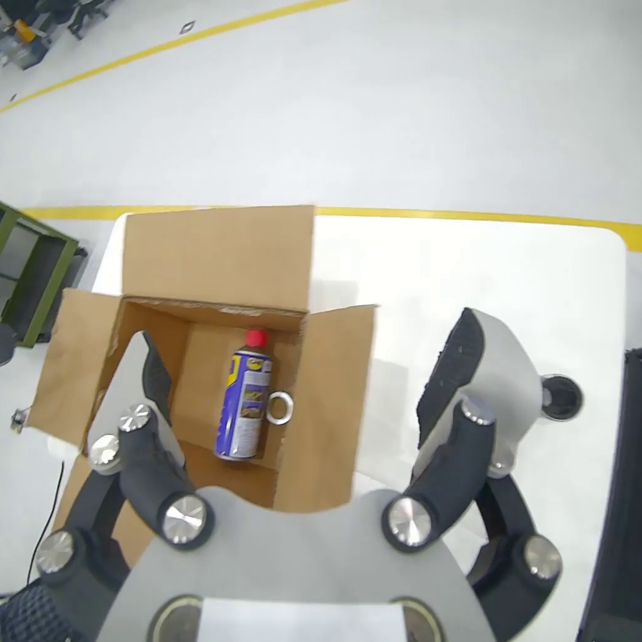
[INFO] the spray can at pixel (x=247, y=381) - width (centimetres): 6.5
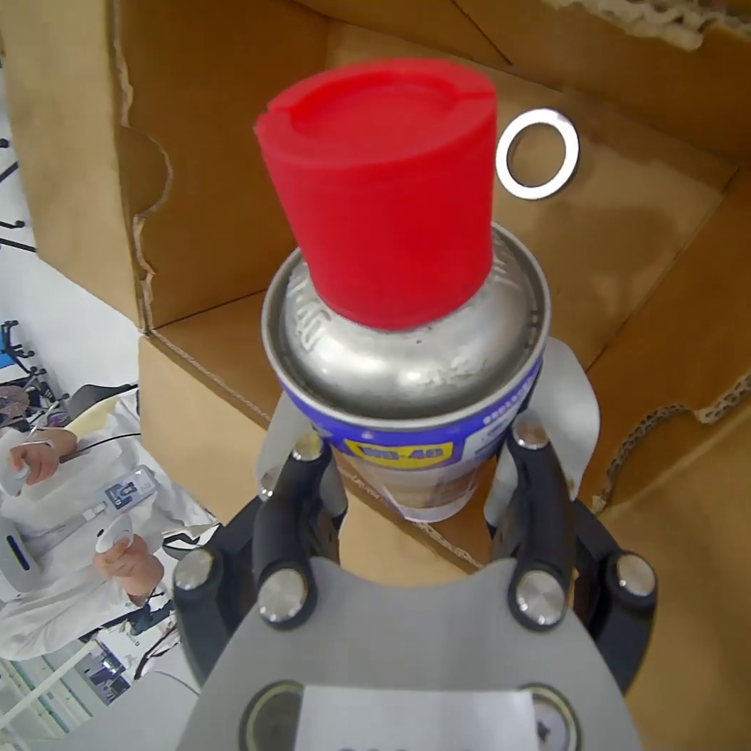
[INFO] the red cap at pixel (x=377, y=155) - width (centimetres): 3.3
